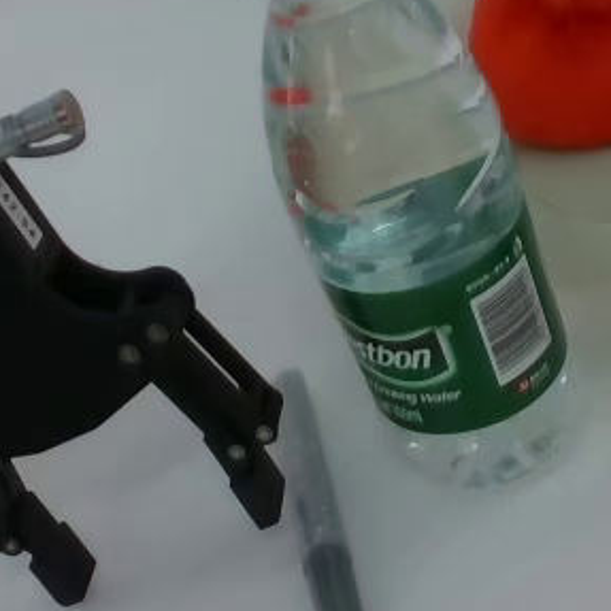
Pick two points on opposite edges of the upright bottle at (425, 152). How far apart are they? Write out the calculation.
Physical size ≈ 5.4 cm
Endpoints: (287, 201), (502, 126)
Size in the image = √((502 − 287)² + (201 − 126)²) = 228 px
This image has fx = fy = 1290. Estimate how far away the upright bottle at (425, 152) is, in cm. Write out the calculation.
Distance = focal length × physical size ÷ size in the image = 1290 × 5.4 ÷ 228 = 30.6 cm
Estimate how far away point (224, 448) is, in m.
0.344
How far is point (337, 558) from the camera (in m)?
0.348
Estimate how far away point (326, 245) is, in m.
0.311
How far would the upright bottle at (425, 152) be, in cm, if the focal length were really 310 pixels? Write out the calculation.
Distance = focal length × physical size ÷ size in the image = 310 × 5.4 ÷ 228 = 7.3 cm
